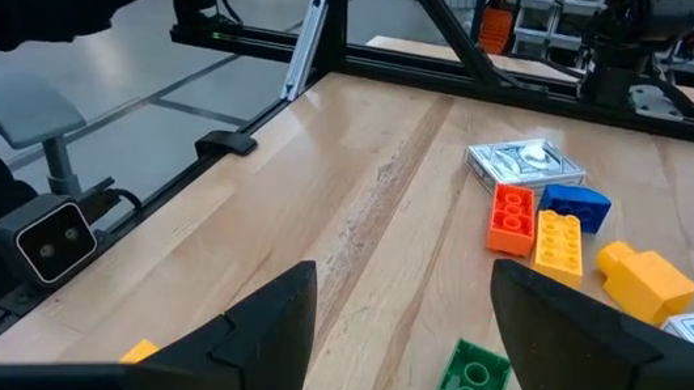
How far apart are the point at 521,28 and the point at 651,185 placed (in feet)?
7.419

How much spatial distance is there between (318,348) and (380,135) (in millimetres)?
272

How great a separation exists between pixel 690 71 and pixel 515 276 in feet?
7.154

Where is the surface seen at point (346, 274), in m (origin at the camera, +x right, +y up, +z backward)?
(0.000, -0.058, -0.307)

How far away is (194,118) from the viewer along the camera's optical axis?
7.147ft

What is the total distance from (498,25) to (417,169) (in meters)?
2.371

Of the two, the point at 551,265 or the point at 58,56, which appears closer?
the point at 551,265

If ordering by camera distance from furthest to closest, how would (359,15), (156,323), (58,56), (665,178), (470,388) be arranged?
1. (359,15)
2. (58,56)
3. (665,178)
4. (156,323)
5. (470,388)

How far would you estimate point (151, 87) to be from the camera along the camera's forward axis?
2.476 m

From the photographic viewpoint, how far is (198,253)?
1.058 feet

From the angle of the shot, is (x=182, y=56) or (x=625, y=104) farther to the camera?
(x=182, y=56)

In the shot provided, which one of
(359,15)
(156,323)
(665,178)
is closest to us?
(156,323)

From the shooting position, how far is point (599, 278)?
0.306m

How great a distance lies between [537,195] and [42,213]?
0.378 metres

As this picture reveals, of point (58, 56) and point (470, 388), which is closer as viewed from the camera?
point (470, 388)

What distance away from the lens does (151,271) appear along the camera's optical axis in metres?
0.306

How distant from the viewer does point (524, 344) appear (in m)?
0.086

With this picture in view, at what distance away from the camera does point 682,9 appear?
417 millimetres

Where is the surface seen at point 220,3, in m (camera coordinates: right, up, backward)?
(-0.200, 0.305, -0.684)

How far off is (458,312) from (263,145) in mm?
266

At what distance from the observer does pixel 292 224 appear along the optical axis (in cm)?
35.0

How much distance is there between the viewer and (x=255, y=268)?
0.310m

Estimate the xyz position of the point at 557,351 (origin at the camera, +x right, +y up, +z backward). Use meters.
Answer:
(0.038, -0.028, -0.074)
